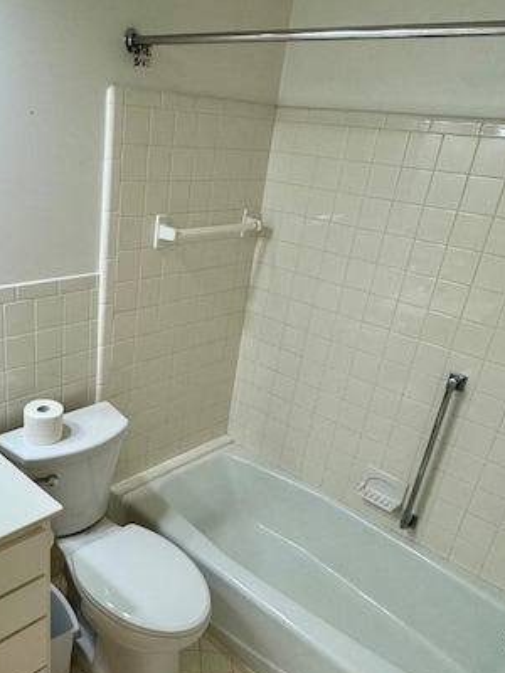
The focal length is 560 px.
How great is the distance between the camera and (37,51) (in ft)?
4.45

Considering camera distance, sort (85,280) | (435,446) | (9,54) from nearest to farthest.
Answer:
1. (9,54)
2. (85,280)
3. (435,446)

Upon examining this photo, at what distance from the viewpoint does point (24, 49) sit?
1330mm

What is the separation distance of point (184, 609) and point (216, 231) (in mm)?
1197

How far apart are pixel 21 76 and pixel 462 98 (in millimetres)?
1223

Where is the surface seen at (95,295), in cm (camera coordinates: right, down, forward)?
(-50, -12, 169)

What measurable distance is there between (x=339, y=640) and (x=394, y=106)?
63.4 inches

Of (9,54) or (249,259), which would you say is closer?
(9,54)

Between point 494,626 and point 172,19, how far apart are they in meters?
2.05

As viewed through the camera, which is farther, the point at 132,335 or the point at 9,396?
the point at 132,335

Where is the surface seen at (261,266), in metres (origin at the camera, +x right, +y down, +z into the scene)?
(0.01, -0.26, 2.28)

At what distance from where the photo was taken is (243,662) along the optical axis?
1.78 meters

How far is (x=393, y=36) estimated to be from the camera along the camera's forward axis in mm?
1279

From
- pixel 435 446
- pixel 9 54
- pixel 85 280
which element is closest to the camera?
pixel 9 54

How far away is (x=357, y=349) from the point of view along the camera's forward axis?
2098mm

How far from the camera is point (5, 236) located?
4.65 feet

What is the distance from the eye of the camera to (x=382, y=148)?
1958 millimetres

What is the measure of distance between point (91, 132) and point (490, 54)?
1.10 metres

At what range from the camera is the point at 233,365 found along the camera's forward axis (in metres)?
2.40

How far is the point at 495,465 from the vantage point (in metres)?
1.88

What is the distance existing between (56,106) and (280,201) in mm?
963

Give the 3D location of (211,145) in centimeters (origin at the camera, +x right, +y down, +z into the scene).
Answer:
(-16, -61, 190)

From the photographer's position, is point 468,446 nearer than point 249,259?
Yes
